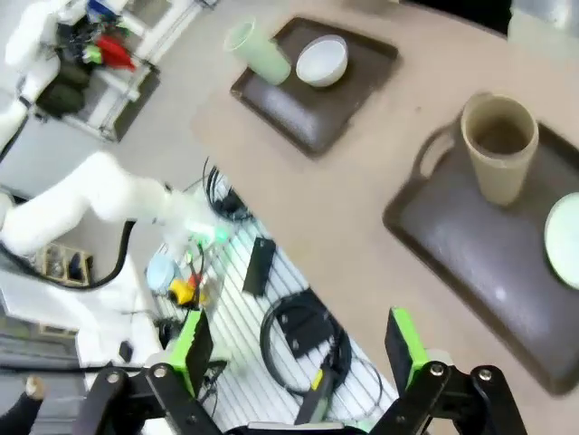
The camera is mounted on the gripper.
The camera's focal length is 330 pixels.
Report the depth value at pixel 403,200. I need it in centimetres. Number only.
49.0
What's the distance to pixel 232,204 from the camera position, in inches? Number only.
35.3
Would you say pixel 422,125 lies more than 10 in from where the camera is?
yes
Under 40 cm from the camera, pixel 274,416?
no
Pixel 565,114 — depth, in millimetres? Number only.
372
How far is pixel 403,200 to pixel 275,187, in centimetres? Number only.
27.1
